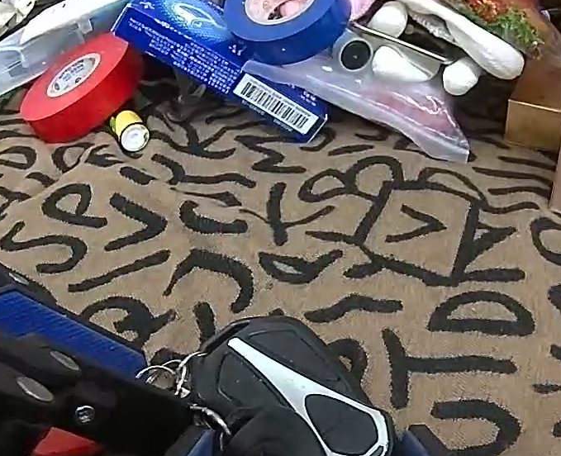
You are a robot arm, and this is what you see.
(1) For this image, determine the depth of the spot at column 273, row 256. [metres] Roughly is fine. Digits only.
Solution: 0.23
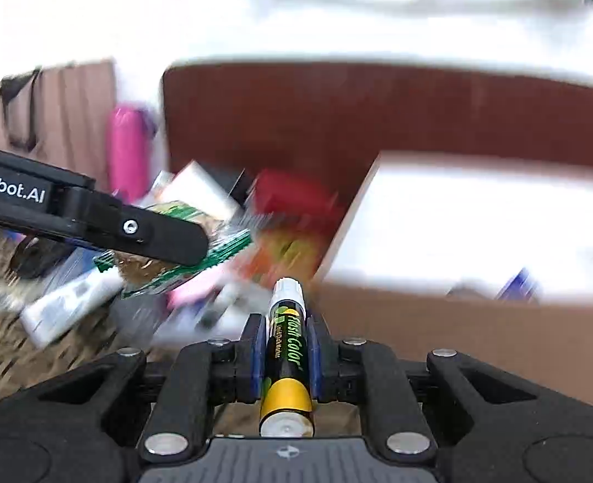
(2) For this image, determine the depth of the spot at column 23, row 382. [metres] Roughly is fine. Digits only.
Solution: 0.31
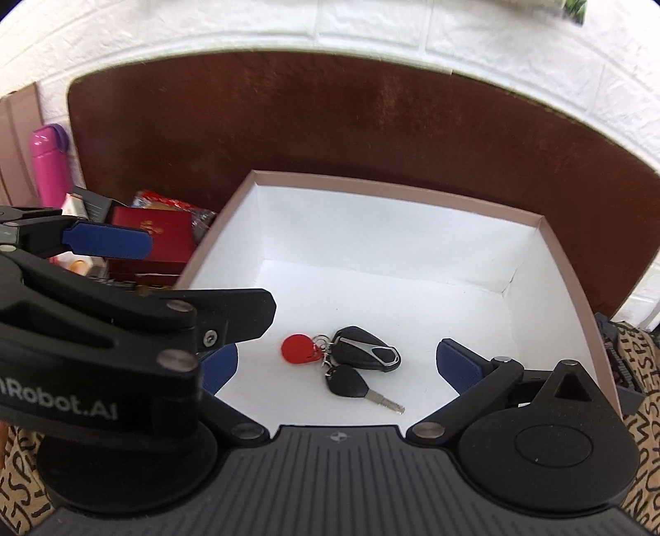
(3) For this image, determine the depth of the spot at column 95, row 236. [metres] Roughly is fine. Digits only.
Solution: 0.13
